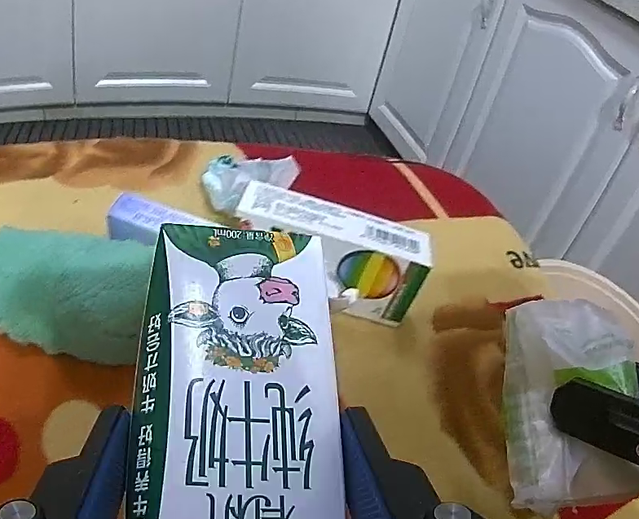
Prompt: What's the camera depth reading for the green cloth located at (54, 289)? (Unit: m)
Response: 0.19 metres

Prompt: Estimate the distance between the camera and the spot at pixel (341, 74). (Unit: m)
Response: 1.50 metres

Prompt: Which of the two, the spot at pixel (282, 63) or the spot at pixel (424, 444), is further from the camera?
Response: the spot at pixel (282, 63)

